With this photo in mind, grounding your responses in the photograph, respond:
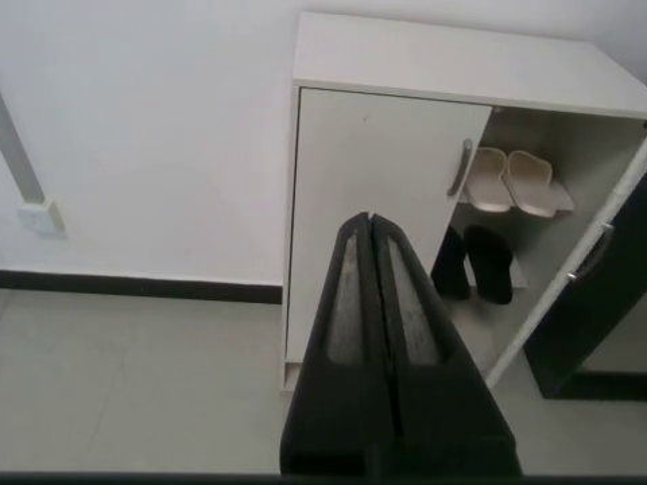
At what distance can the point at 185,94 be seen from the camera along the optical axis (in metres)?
0.80

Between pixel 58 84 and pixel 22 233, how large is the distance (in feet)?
1.37

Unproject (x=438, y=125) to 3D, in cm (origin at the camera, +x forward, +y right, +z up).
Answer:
(55.2, 14.6, 14.7)

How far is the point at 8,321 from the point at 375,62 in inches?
42.16

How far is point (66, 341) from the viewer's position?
3.475ft

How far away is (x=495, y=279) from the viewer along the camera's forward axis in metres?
0.87

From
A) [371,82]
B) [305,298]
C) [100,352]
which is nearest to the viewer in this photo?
[371,82]

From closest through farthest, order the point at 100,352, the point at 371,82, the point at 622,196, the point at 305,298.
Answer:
the point at 371,82
the point at 622,196
the point at 305,298
the point at 100,352

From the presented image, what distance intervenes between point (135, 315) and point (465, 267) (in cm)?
81.2

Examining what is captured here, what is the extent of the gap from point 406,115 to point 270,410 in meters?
0.74

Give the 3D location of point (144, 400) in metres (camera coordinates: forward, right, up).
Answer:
(0.981, -0.398, -0.354)

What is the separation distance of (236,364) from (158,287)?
0.29 m

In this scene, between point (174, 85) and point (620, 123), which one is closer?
point (620, 123)

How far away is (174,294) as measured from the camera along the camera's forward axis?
1152 mm

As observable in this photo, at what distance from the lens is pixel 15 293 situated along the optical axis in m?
1.13

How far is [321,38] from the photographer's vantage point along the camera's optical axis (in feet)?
2.01

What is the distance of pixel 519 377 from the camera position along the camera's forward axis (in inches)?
43.16

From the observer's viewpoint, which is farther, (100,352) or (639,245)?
(100,352)

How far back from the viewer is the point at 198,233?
1029mm

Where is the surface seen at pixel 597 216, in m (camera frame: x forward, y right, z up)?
(0.659, 0.421, 0.040)

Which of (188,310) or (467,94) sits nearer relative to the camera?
(467,94)

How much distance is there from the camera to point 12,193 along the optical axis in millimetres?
948

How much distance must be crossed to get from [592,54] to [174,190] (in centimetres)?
81.5
